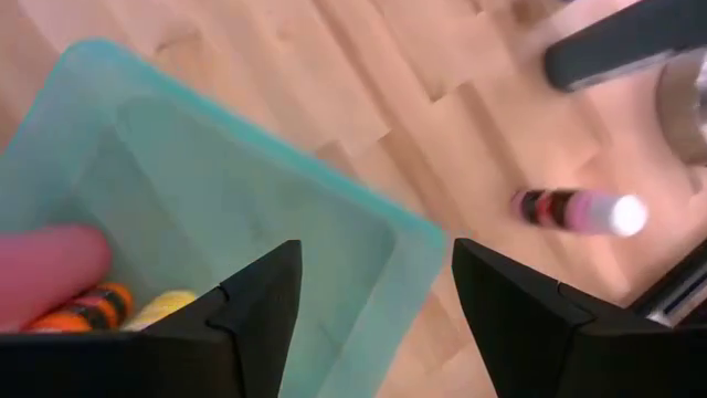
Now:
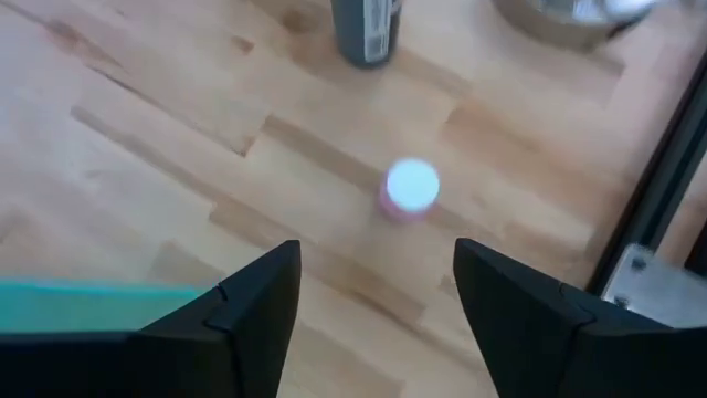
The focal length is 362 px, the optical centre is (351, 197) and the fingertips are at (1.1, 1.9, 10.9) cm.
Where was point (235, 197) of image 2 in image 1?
[411, 133]
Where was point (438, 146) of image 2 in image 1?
[572, 179]
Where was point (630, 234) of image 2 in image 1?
[659, 301]
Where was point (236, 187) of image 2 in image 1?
[415, 126]
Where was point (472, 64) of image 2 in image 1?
[621, 131]
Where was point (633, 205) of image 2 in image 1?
[666, 282]
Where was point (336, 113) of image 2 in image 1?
[518, 113]
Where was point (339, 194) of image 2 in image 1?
[490, 177]
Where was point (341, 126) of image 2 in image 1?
[517, 126]
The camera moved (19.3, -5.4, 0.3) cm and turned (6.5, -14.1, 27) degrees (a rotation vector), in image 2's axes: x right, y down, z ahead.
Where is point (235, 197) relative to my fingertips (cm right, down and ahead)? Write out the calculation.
Match in image 1: (411, 133)
Lens distortion: small
Corrected for the turn = (411, 133) rotated by (-6.5, 14.1, -27) degrees = (474, 128)
Shift in x = 474 - 235 = 239 px
Pixels from centre = 474 - 351 = 123 px
Depth = (focal length · move right - pixels from centre · move ahead) / shift = (362 · 19.3 - 123 · 0.3) / 239 = (6986.6 - 36.9) / 239 = 6949.7 / 239 = 29.1 cm
Right of the camera = (x - centre x) · depth / focal length = (235 - 351) · 29.1 / 362 = -9.3 cm
Down from the camera = (y - centre y) · depth / focal length = (197 - 197) · 29.1 / 362 = 0.0 cm
From the fingertips = (right, down, depth) - fingertips = (-9.3, 0.0, 29.1) - (1.1, 1.9, 10.9) = (-10.4, -1.9, 18.2) cm
Between the fingers? no
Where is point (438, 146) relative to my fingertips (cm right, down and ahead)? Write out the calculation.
Match in image 1: (572, 179)
Lens distortion: small
Corrected for the turn = (572, 179) rotated by (-6.5, 14.1, -27) degrees = (679, 79)
Shift in x = 679 - 438 = 241 px
Pixels from centre = 679 - 351 = 328 px
Depth = (focal length · move right - pixels from centre · move ahead) / shift = (362 · 19.3 - 328 · 0.3) / 241 = (6986.6 - 98.4) / 241 = 6888.2 / 241 = 28.6 cm
Right of the camera = (x - centre x) · depth / focal length = (438 - 351) · 28.6 / 362 = 6.9 cm
Down from the camera = (y - centre y) · depth / focal length = (146 - 197) · 28.6 / 362 = -4.0 cm
From the fingertips = (right, down, depth) - fingertips = (6.9, -4.0, 28.6) - (1.1, 1.9, 10.9) = (5.8, -5.9, 17.7) cm
Between the fingers? no
